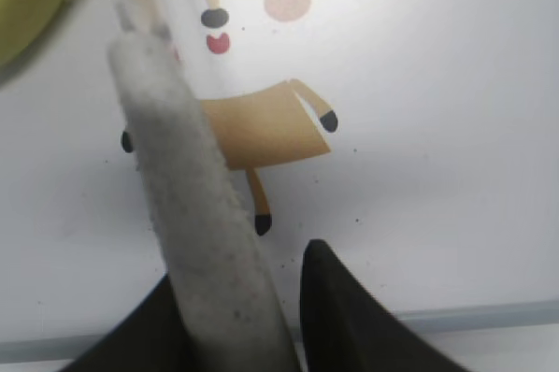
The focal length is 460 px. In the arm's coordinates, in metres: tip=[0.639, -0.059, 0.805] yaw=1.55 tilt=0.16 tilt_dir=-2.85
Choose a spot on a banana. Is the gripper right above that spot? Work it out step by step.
Banana: pixel (5, 11)
Spot straight below the gripper: (257, 282)
Offset right in the image ~ -0.064 m
Offset up in the image ~ 0.068 m
Image right, in the arm's axes = (cos(yaw), sin(yaw)) = (cos(1.55), sin(1.55)) = (0.021, 1.000)
Image up, in the arm's axes = (-sin(yaw), cos(yaw)) = (-1.000, 0.021)
Move = offset right * image right + offset up * image up = -0.064 * (0.021, 1.000) + 0.068 * (-1.000, 0.021) = (-0.069, -0.063) m
Goal = tip + move = (0.639, -0.059) + (-0.069, -0.063) = (0.570, -0.122) m
Length of the move = sqrt((-0.069)**2 + (-0.063)**2) = 0.093 m
Lined up (within 0.02 m)? 0.093 >= 0.02, so no
